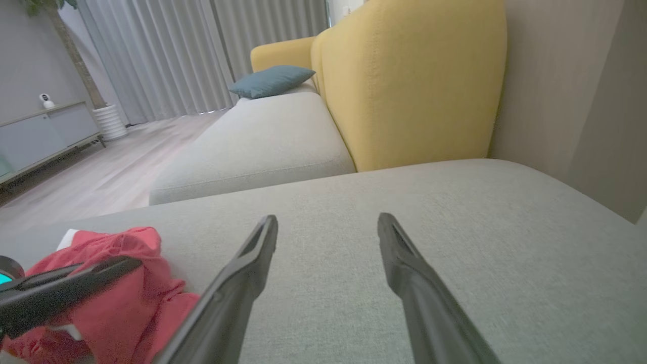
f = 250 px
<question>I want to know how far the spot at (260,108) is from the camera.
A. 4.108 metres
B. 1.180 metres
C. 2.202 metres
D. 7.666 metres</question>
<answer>B.</answer>
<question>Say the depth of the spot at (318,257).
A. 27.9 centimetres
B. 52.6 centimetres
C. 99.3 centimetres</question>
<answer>A.</answer>
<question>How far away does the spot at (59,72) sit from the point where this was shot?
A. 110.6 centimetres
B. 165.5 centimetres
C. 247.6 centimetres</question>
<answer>C.</answer>
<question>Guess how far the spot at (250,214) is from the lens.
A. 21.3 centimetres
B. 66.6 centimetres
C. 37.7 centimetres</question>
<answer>C.</answer>
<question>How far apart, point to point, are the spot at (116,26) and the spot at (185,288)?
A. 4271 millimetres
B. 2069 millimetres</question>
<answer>A.</answer>
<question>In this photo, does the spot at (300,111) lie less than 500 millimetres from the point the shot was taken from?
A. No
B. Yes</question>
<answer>A.</answer>
